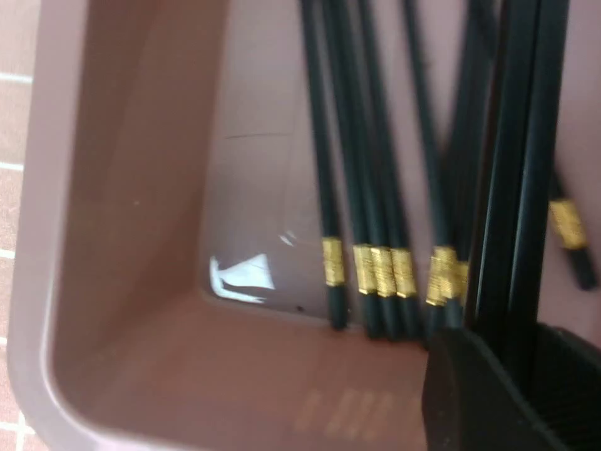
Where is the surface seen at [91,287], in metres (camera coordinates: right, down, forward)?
(-0.067, 0.020, 0.178)

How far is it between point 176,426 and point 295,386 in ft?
0.162

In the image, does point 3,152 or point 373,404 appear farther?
point 3,152

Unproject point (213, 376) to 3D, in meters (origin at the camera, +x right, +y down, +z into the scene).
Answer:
(-0.032, 0.054, 0.202)

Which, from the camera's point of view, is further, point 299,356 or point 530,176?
point 299,356

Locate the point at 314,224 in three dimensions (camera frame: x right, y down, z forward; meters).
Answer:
(0.006, 0.000, 0.254)

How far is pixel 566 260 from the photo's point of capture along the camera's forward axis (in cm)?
24.7

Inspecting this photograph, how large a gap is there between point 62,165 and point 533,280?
0.405 ft

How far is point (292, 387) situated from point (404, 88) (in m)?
0.135

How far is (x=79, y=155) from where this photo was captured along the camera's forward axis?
6.34 inches

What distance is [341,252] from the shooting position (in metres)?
0.255

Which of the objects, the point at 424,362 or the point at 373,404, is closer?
the point at 373,404

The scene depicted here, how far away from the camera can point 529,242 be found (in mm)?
110

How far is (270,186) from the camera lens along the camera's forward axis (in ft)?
0.837

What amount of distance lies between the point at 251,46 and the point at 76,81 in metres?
0.112

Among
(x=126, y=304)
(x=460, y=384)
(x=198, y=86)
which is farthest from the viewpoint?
(x=198, y=86)

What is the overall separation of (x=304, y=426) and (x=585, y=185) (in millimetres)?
158

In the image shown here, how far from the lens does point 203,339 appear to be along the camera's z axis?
227mm

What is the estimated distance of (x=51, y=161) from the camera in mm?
157

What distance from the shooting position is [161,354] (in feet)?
0.686

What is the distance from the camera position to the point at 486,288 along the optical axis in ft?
0.367

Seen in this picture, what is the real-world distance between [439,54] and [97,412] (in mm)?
195

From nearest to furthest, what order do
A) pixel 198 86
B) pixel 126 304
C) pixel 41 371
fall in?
pixel 41 371, pixel 126 304, pixel 198 86
